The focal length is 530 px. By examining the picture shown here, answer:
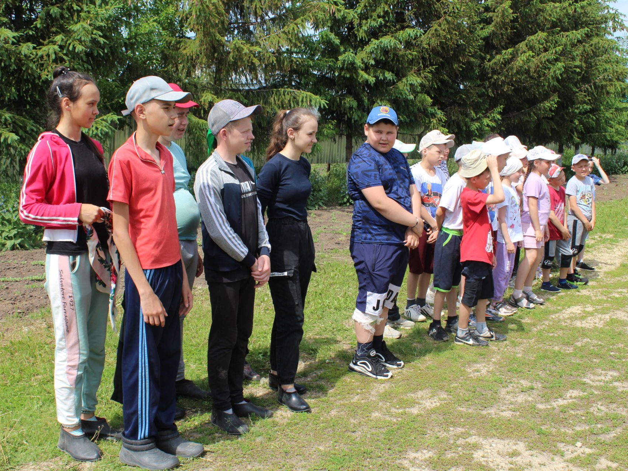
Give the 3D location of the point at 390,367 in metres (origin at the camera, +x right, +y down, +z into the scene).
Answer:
(0.67, 1.16, 4.64)

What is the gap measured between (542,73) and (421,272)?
15.8 metres

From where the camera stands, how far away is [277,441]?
11.1ft

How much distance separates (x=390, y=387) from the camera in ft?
13.9

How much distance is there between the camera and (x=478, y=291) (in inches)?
199

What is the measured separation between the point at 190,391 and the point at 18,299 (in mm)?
2894

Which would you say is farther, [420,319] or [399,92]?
[399,92]

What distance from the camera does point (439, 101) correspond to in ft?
55.8

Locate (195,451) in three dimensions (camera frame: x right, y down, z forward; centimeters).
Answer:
(-71, 129, 316)

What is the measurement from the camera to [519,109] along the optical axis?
802 inches

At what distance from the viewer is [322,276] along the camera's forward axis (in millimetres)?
7323

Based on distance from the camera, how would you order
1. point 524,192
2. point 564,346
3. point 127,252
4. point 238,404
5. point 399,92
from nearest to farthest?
point 127,252 → point 238,404 → point 564,346 → point 524,192 → point 399,92

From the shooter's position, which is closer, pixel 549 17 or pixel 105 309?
pixel 105 309

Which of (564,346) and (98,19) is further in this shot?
(98,19)

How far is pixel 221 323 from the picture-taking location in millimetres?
3457

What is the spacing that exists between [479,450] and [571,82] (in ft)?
68.0

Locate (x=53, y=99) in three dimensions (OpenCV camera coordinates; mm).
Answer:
(-1508, -784, 3064)

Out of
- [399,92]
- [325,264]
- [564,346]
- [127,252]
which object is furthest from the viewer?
[399,92]

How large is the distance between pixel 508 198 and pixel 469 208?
1.05 m

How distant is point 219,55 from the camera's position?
37.0ft

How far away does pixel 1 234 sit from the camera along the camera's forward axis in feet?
25.3

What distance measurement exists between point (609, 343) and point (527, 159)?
2.52 meters

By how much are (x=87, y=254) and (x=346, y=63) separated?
36.6ft
